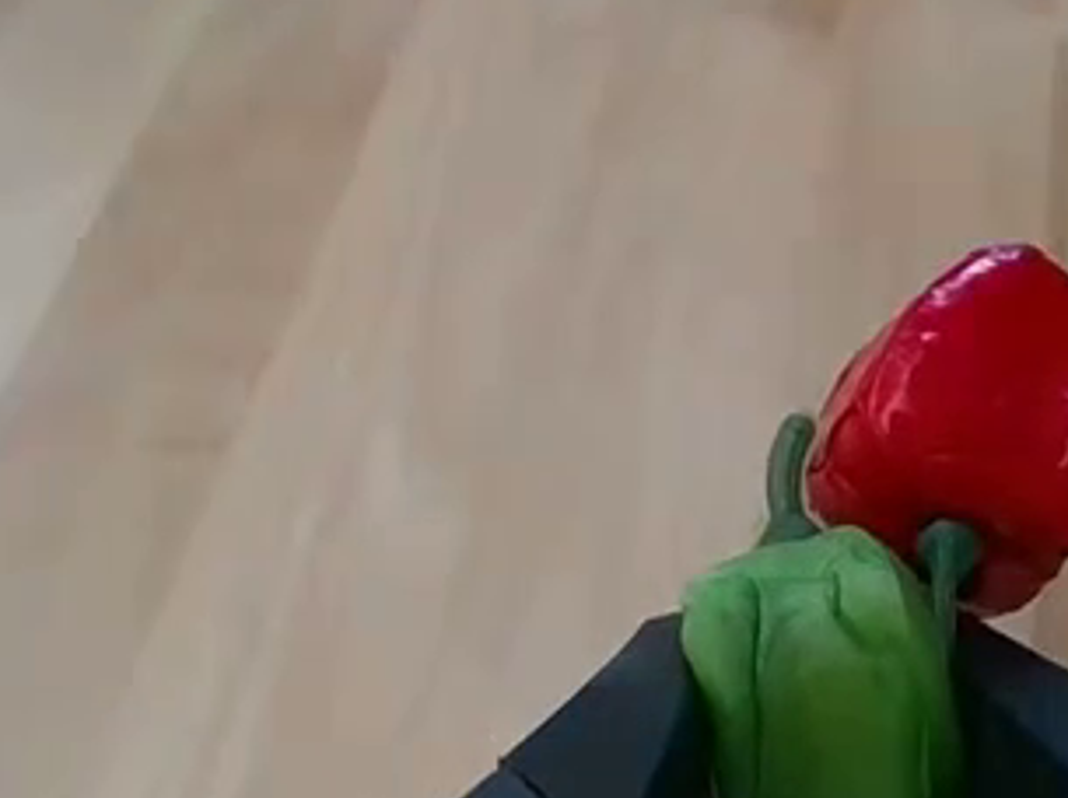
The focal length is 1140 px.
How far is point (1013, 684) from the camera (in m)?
0.087
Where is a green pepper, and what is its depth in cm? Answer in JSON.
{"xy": [814, 635], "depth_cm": 8.8}
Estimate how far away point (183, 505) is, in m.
0.192
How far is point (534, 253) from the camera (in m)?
0.217
